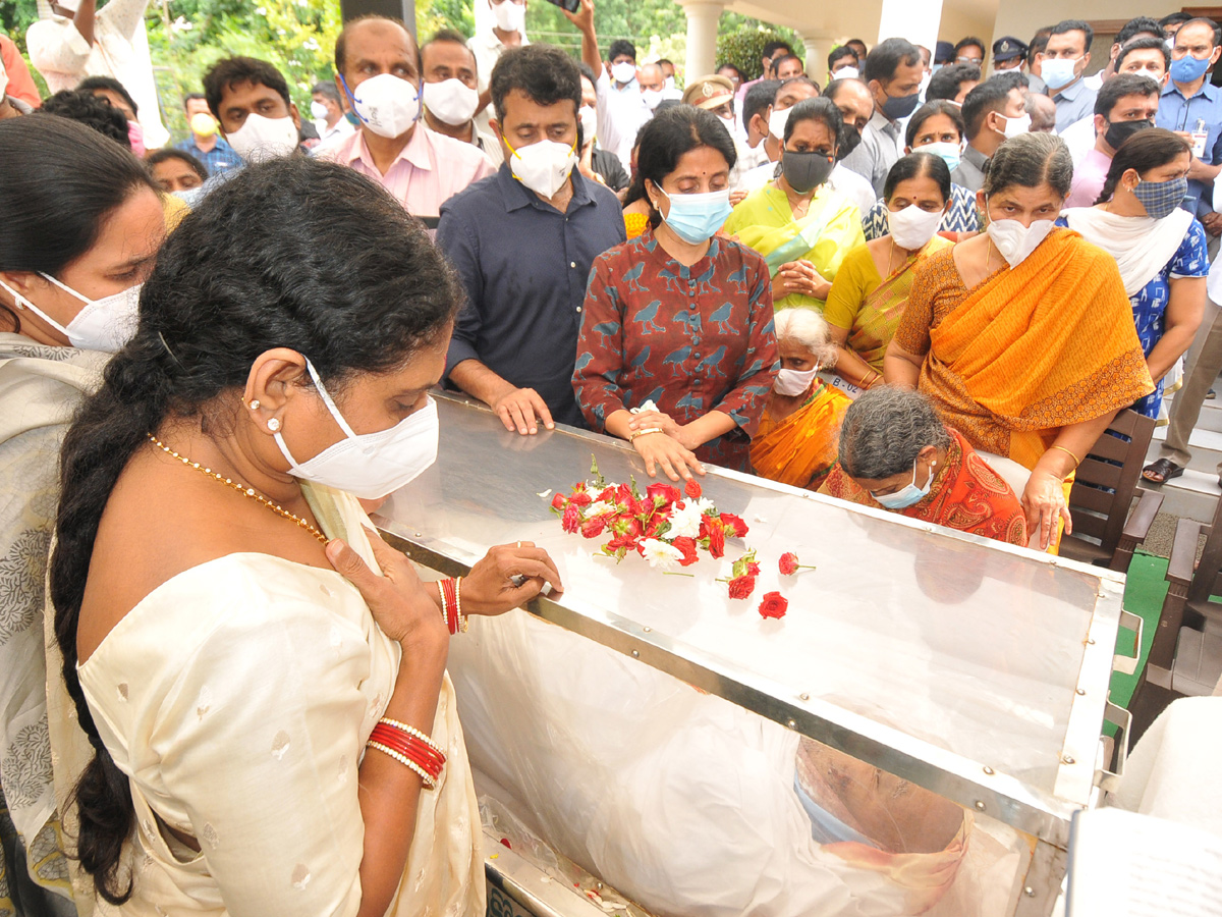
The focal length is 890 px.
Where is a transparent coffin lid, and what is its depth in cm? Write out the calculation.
Position in the image: (843, 613)
Edge pixels: (413, 482), (1073, 683)
Apparent size = √((1073 - 413)² + (683 - 482)²) = 690 px
Real size ≈ 111.2 cm
Depth = focal length · real size / apparent size = 890 · 111.2 / 690 = 143.4 cm
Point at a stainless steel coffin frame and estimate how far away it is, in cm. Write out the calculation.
Position in the image: (850, 723)
Edge pixels: (374, 516), (1101, 772)
Apparent size = √((1101 - 374)² + (772 - 516)²) = 771 px
Real size ≈ 99.2 cm
Depth = focal length · real size / apparent size = 890 · 99.2 / 771 = 114.5 cm
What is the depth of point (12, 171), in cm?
119.6
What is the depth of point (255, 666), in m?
0.882
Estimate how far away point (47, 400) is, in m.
1.262
